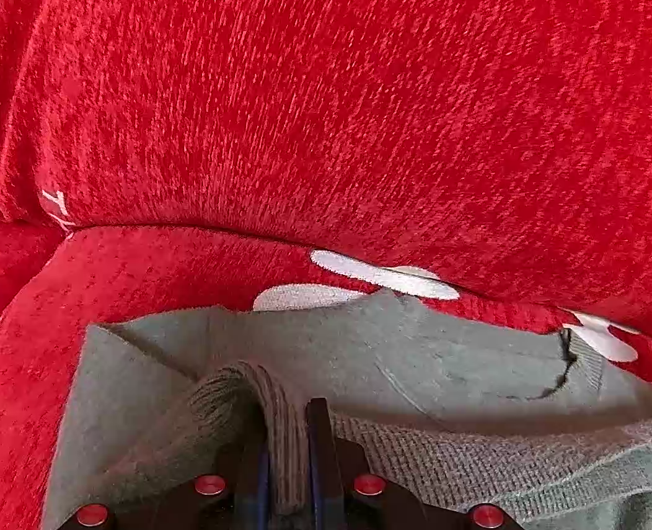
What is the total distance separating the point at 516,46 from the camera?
0.125 m

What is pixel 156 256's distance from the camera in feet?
0.736

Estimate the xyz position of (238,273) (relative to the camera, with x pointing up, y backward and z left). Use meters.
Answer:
(-0.005, -0.225, 0.052)

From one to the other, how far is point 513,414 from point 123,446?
19.1cm

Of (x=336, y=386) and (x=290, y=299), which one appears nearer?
(x=336, y=386)

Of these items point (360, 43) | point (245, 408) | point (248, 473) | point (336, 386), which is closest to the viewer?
point (248, 473)

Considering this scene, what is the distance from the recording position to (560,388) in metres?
0.197

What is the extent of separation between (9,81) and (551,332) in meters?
0.395

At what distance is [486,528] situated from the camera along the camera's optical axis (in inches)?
2.33

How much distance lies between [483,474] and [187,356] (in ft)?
0.447

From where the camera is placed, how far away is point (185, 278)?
0.700ft

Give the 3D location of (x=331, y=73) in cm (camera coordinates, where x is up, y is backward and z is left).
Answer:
(7.8, -14.1, -0.4)

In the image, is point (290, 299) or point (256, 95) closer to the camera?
point (256, 95)

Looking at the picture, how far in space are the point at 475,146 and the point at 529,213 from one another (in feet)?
0.160

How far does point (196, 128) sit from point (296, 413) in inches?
5.15

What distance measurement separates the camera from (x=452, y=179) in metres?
0.167

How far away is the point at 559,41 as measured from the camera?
0.121m

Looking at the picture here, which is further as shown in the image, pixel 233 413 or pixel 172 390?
pixel 172 390

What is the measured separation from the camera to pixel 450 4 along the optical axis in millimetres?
119

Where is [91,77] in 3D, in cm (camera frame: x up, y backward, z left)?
(9.7, -14.6, 11.1)

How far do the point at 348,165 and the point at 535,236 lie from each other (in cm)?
10.6

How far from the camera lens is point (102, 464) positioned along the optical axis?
110 mm

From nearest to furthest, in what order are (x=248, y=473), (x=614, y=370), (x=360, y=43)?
1. (x=248, y=473)
2. (x=360, y=43)
3. (x=614, y=370)
